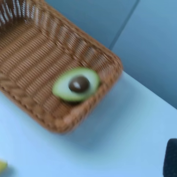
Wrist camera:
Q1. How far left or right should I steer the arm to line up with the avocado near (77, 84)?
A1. right 1.7 cm

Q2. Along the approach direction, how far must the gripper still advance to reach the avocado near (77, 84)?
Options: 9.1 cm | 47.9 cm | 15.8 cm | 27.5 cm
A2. 27.5 cm

